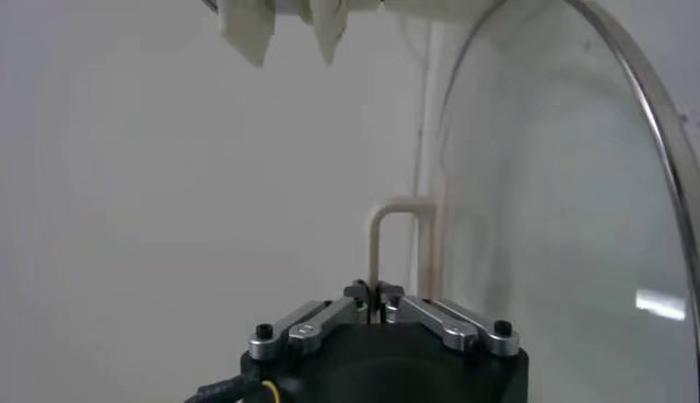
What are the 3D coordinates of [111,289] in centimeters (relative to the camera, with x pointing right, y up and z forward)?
(-41.3, -14.4, 60.7)

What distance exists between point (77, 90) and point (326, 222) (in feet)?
1.486

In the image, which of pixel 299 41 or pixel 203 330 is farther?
pixel 203 330

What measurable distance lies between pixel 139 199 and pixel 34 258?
21.5cm

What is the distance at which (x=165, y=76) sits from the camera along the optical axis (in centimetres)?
56.7

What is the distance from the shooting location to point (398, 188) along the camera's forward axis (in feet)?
1.868

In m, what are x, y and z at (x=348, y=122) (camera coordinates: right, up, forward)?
(-0.008, 0.129, 0.562)

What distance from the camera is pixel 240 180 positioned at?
57.9 centimetres

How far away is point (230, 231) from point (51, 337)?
1.223 feet

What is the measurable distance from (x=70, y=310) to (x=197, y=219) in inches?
11.03

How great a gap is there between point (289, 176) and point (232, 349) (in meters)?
0.311

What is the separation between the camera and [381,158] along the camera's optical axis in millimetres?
566

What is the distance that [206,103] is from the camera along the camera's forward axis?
1.867 feet

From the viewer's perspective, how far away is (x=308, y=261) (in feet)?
1.931

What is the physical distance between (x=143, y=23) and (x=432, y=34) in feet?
1.465

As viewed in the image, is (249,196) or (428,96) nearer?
(428,96)

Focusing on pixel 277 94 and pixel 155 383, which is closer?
pixel 277 94

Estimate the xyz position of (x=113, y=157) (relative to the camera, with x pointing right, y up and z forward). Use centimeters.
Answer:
(-39.4, 7.8, 58.3)

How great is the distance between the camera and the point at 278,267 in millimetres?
592

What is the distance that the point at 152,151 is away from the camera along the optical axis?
58.0 centimetres

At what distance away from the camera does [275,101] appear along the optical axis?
56.4 centimetres
